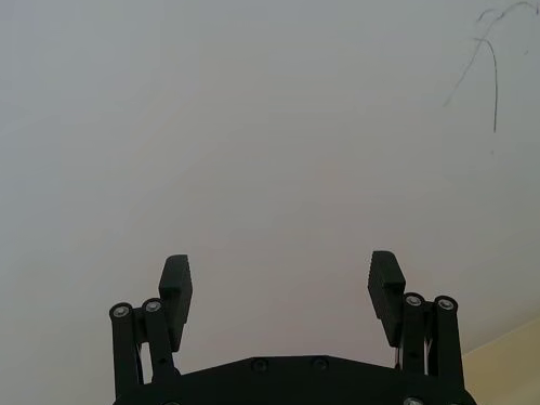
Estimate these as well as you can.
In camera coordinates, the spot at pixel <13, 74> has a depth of 12.1 inches.
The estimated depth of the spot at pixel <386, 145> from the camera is 16.9 inches.
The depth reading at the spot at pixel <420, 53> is 16.7 inches.
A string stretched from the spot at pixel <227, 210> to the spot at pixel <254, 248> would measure 1.7 inches.
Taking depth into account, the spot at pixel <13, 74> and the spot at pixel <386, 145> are 12.9 inches apart.
